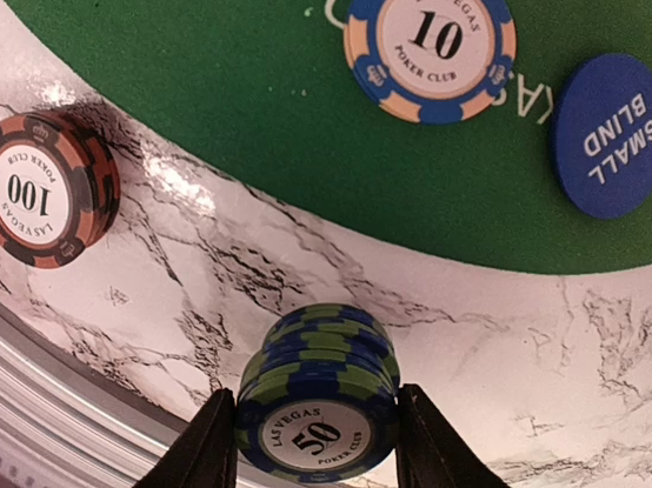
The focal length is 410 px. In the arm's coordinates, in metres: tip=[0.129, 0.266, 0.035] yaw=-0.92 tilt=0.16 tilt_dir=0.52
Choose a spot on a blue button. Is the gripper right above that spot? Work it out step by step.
Blue button: pixel (611, 122)
Going straight down, the gripper lands at: (317, 408)
Offset right in the picture ~ 0.083 m
Offset up in the picture ~ 0.070 m
Picture right, in the arm's axes = (cos(yaw), sin(yaw)) = (cos(-0.92), sin(-0.92)) = (0.606, -0.796)
Picture up, in the arm's axes = (-sin(yaw), cos(yaw)) = (0.796, 0.606)
Move = offset right * picture right + offset up * picture up = 0.083 * (0.606, -0.796) + 0.070 * (0.796, 0.606) = (0.106, -0.024) m
Target = tip + move = (0.129, 0.266) + (0.106, -0.024) = (0.235, 0.242) m
Distance to move = sqrt(0.106**2 + (-0.024)**2) = 0.109 m
Lined up (within 0.02 m)? 0.109 >= 0.02, so no
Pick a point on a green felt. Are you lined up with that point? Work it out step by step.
Green felt: pixel (211, 55)
Going straight down, the gripper lands at: (317, 408)
Offset right in the picture ~ -0.023 m
Offset up in the picture ~ 0.083 m
Picture right, in the arm's axes = (cos(yaw), sin(yaw)) = (cos(-0.92), sin(-0.92)) = (0.606, -0.796)
Picture up, in the arm's axes = (-sin(yaw), cos(yaw)) = (0.796, 0.606)
Move = offset right * picture right + offset up * picture up = -0.023 * (0.606, -0.796) + 0.083 * (0.796, 0.606) = (0.052, 0.069) m
Target = tip + move = (0.129, 0.266) + (0.052, 0.069) = (0.181, 0.335) m
Distance to move = sqrt(0.052**2 + 0.069**2) = 0.086 m
Lined up (within 0.02 m)? 0.086 >= 0.02, so no
